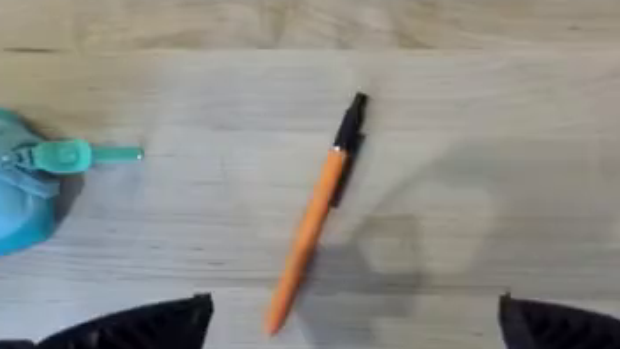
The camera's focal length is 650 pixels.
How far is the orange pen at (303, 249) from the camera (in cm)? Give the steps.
Real span ≈ 14.4 cm
Opposite edges: (269, 334), (365, 97)
Span in pixels = √((365 - 269)² + (334 - 97)²) = 256 px
Depth = focal length × real span / span in pixels = 650 × 14.4 / 256 = 36.6 cm
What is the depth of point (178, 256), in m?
0.379
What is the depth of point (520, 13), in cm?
35.0
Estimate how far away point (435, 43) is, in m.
0.355
